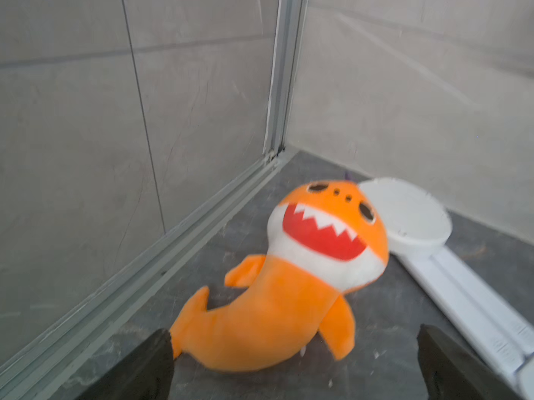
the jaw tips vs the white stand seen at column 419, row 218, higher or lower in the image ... lower
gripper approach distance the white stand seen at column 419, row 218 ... 8.2 inches
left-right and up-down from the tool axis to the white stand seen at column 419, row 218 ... 5.9 inches right, then 2.8 inches down
